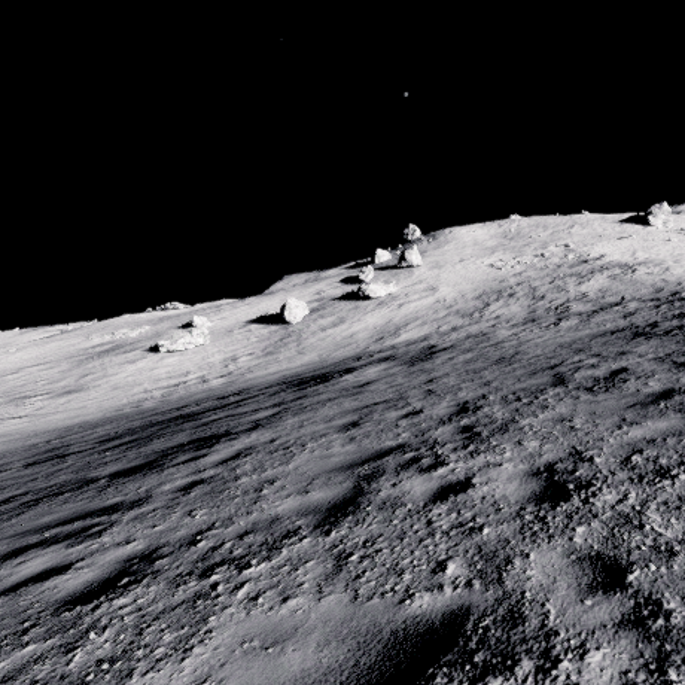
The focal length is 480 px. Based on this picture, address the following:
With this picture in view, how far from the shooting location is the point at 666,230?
55.0m

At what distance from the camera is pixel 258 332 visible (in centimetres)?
4019

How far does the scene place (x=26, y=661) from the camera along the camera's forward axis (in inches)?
146

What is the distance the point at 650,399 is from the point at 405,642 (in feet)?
18.1

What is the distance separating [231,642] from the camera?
336 cm

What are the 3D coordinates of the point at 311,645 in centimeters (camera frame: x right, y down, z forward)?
(-16, 181, 312)

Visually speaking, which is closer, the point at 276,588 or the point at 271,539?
the point at 276,588

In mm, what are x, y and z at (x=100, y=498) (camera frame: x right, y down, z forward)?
(-3633, 2307, 7911)

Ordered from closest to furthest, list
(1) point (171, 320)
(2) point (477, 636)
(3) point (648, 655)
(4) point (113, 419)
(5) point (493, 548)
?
(3) point (648, 655), (2) point (477, 636), (5) point (493, 548), (4) point (113, 419), (1) point (171, 320)

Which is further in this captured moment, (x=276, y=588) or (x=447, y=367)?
(x=447, y=367)

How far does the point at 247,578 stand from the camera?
4.16 meters

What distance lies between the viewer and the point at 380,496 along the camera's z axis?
17.3 feet

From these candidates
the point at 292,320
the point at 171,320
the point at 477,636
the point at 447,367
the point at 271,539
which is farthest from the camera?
the point at 171,320

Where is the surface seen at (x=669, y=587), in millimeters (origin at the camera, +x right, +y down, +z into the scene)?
(1930, 1427, 2814)

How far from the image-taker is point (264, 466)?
7.64m

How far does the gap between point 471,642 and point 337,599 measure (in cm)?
107

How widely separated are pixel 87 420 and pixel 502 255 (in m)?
43.6

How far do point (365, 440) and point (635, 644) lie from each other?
5.54m

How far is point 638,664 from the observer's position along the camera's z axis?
7.73 ft

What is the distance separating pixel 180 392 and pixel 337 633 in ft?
90.8

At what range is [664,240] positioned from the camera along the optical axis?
164 ft

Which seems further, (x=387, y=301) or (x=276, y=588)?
(x=387, y=301)

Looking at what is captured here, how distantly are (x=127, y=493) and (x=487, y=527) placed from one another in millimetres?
5866
